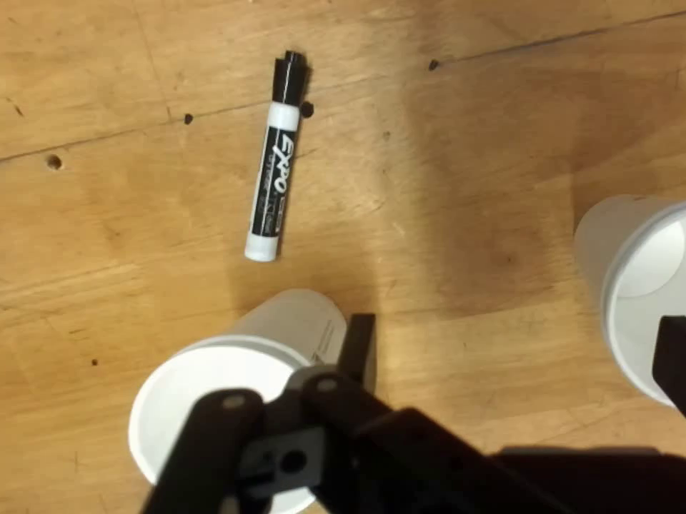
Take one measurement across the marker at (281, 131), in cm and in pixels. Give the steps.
Real size ≈ 12.0 cm
Endpoints: (260, 261), (294, 52)
Size in pixels = √((294 − 260)² + (261 − 52)²) = 212 px
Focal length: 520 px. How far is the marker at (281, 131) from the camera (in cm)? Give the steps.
Distance from the camera = focal length × real size ÷ size in pixels = 520 × 12.0 ÷ 212 = 29.4 cm
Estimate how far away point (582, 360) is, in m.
0.34
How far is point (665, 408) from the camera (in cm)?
34.6
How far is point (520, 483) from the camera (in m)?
0.08
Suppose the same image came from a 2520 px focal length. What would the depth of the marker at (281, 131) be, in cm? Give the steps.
Distance from the camera = focal length × real size ÷ size in pixels = 2520 × 12.0 ÷ 212 = 142.6 cm
